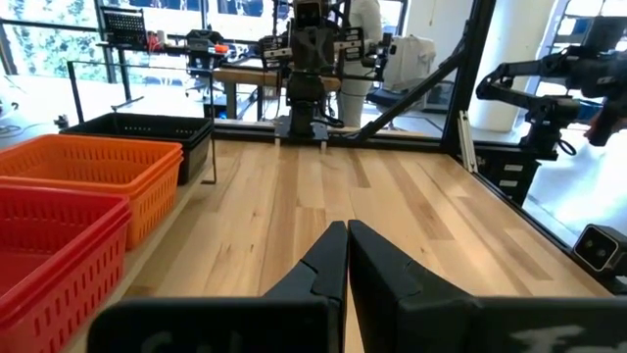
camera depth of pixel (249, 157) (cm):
65.6
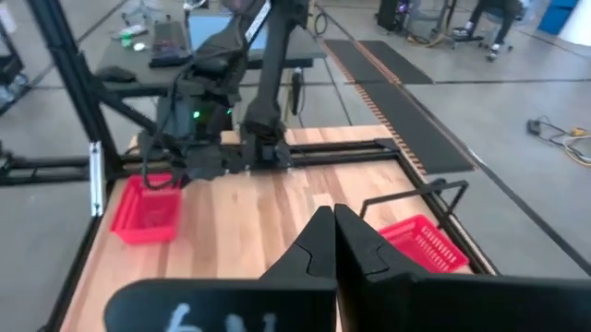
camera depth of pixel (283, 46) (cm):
64.4
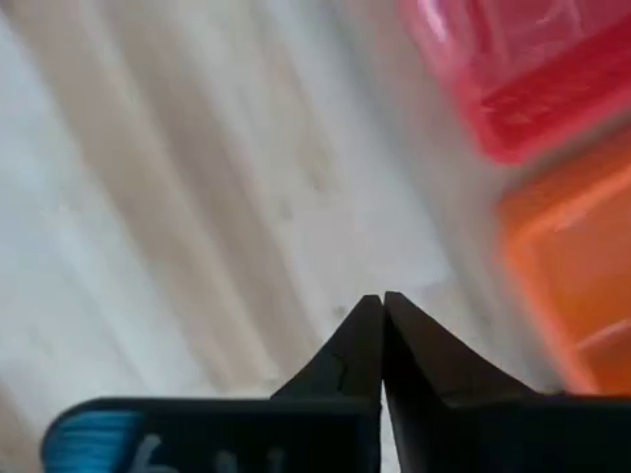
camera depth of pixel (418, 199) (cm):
24.3
